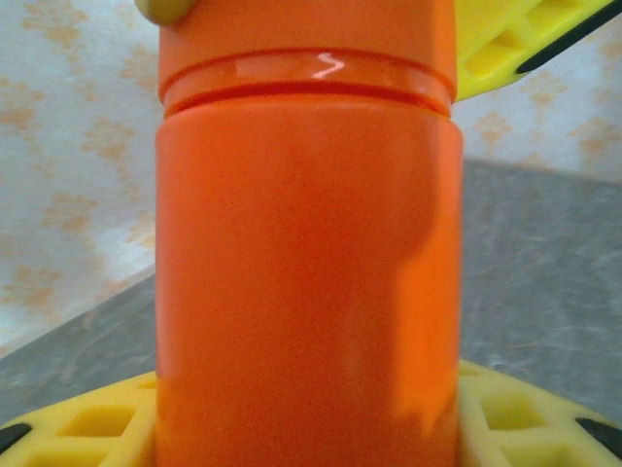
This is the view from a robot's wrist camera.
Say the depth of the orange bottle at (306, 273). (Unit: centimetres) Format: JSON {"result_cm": 5.0}
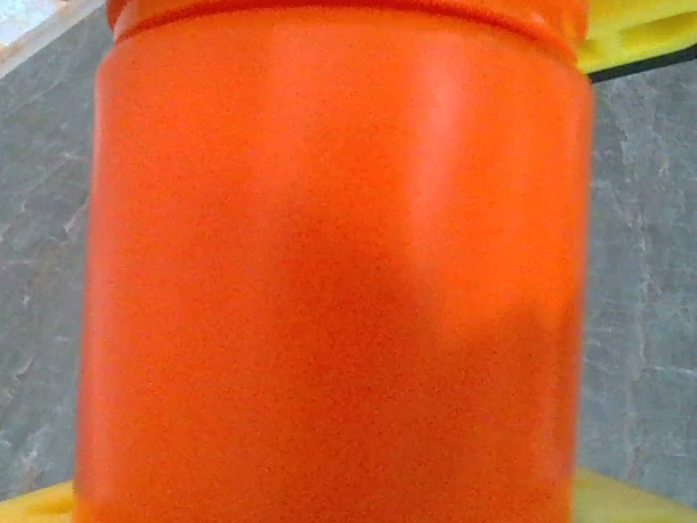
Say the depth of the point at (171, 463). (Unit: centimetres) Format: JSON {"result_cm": 5.3}
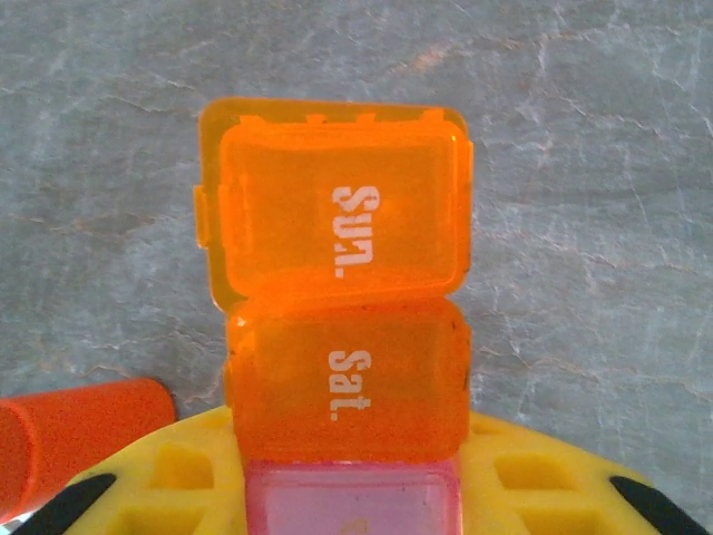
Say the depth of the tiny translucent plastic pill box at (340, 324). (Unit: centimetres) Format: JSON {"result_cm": 6.9}
